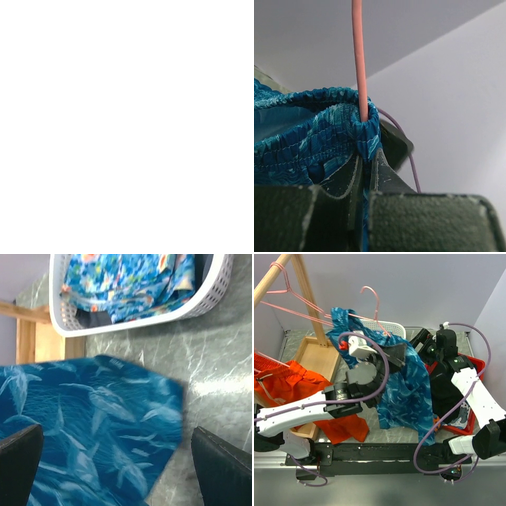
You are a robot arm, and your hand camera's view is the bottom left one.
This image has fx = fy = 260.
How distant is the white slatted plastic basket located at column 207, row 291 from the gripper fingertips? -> 0.225 m from the fingertips.
